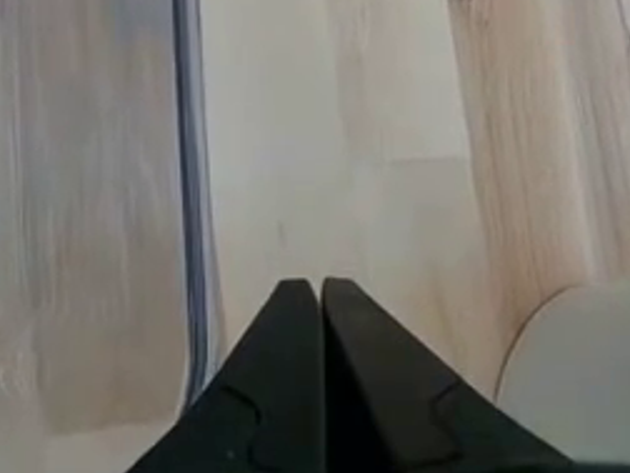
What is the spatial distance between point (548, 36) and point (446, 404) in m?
0.225

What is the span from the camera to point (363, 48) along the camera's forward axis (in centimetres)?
23.5

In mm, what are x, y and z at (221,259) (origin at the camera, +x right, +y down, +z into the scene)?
(-24, 5, 206)

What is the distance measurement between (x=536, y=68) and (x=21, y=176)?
0.555ft

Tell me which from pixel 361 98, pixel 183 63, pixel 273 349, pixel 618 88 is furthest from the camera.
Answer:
pixel 618 88

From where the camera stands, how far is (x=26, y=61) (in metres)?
0.184

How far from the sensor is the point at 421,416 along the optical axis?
0.071 meters

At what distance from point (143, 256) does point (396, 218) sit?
0.250ft

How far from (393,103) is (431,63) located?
0.066ft

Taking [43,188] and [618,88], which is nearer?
[43,188]

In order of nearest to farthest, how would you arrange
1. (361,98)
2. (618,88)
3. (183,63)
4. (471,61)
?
1. (183,63)
2. (361,98)
3. (471,61)
4. (618,88)

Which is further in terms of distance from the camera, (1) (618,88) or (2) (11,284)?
(1) (618,88)

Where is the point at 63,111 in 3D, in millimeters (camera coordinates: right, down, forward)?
(-60, -30, 188)

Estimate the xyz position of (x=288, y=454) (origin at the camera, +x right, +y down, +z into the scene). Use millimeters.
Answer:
(-2, 17, 64)

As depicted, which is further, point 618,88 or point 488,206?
point 618,88

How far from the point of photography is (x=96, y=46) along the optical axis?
19.4 centimetres

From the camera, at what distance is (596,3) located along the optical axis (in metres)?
0.288

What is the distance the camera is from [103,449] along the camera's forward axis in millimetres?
187

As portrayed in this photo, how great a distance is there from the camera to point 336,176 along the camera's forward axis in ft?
0.743

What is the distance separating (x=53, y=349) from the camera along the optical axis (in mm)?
183

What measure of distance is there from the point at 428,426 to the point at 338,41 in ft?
0.579

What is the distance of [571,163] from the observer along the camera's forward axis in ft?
0.898

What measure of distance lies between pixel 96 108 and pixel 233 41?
0.043m
